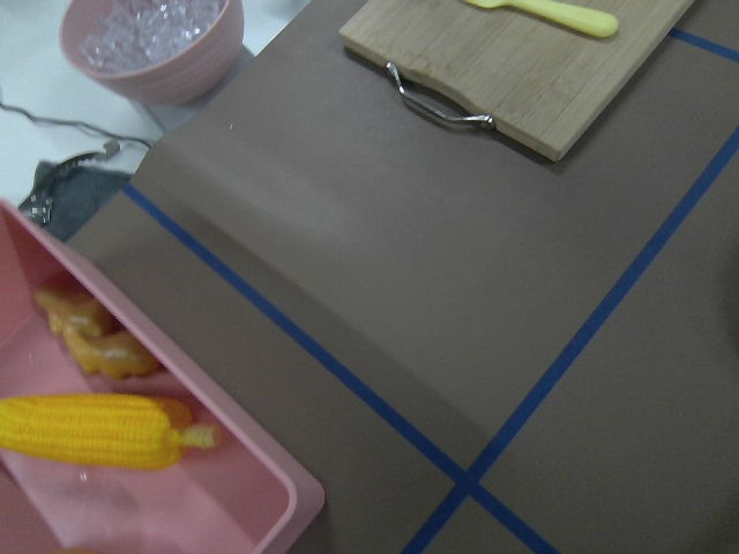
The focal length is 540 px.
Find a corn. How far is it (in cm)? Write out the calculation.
Location: (132, 432)
Opposite edges: (106, 464), (111, 393)
Size in the image = sqrt((111 - 106)^2 + (464 - 393)^2) = 71 px
Physical size ≈ 4.8 cm
Distance = focal length * physical size / size in the image = 540 * 4.8 / 71 = 36.5 cm
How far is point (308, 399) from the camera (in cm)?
39.2
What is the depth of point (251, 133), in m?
0.493
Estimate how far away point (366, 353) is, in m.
0.397
